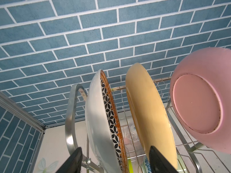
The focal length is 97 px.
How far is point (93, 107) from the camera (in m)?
0.122
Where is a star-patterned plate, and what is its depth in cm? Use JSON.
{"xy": [98, 120], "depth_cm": 11.6}
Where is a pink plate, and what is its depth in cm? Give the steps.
Position in the image: (214, 104)
Edges: (213, 47), (213, 148)
Span in the image = 148 - 47 = 101 px
Physical span ≈ 17.3 cm
Depth = focal length × physical span / span in the image = 97 × 17.3 / 101 = 16.6 cm
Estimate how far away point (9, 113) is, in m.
0.483
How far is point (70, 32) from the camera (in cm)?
32.6
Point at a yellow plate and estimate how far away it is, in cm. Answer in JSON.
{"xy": [147, 112], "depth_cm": 11.7}
